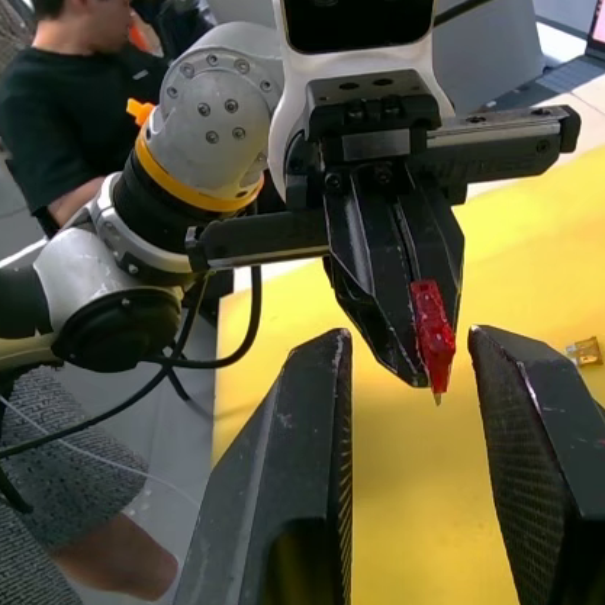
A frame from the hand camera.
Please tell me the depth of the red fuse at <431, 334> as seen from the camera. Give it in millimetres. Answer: 107 mm
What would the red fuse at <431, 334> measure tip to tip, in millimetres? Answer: 24 mm
